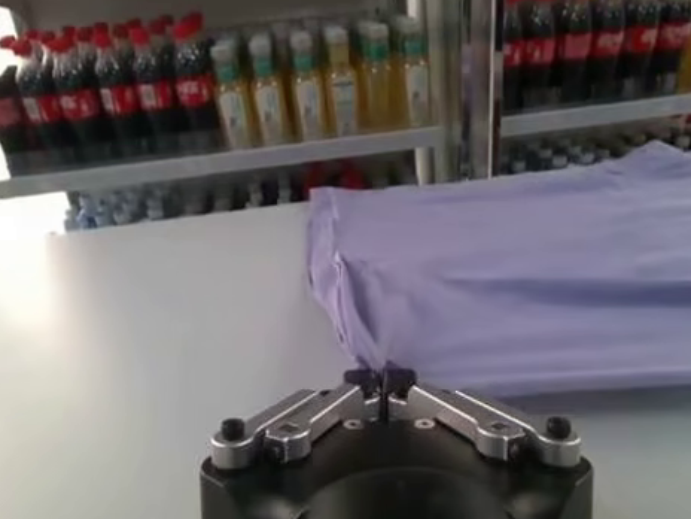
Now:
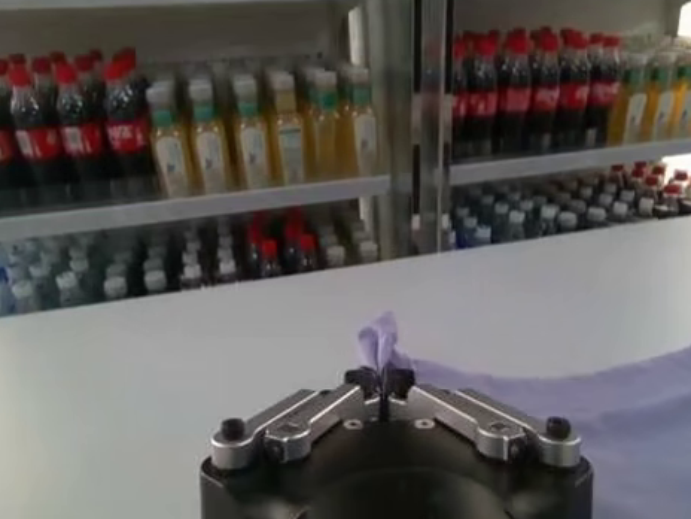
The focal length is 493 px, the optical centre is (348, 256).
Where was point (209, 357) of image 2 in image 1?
[248, 258]
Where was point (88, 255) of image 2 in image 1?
[163, 205]
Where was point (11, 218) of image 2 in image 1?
[97, 168]
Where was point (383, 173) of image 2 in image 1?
[434, 125]
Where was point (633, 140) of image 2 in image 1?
out of view
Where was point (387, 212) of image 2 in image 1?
[442, 164]
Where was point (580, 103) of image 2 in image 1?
[646, 47]
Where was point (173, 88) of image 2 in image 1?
[236, 46]
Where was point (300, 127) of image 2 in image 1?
[353, 80]
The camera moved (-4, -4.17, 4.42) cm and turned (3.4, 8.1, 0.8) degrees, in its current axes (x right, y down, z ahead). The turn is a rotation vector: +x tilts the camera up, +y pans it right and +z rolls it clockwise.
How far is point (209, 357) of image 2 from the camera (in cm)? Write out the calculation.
Match in image 1: (248, 258)
Lens distortion: small
Corrected for the turn = (248, 258) rotated by (-3.4, -8.1, -0.8) degrees = (173, 290)
Shift in y = 290 - 357 = -67 px
Pixels from centre = 290 - 256 = 34 px
Depth = (focal length × move down - pixels from centre × move ahead) / shift = (493 × (-4.17) - 34 × 4.42) / (-67) = (-2055.81 - 150.28) / (-67) = -2206.09 / (-67) = 32.9 cm
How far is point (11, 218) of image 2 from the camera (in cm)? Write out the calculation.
Match in image 1: (97, 168)
Lens distortion: small
Corrected for the turn = (97, 168) rotated by (-3.4, -8.1, -0.8) degrees = (3, 196)
Shift in y = 196 - 218 = -22 px
Pixels from centre = 196 - 256 = -60 px
Depth = (focal length × move down - pixels from centre × move ahead) / shift = (493 × (-4.17) - (-60) × 4.42) / (-22) = (-2055.81 - (-265.2)) / (-22) = -1790.61 / (-22) = 81.4 cm
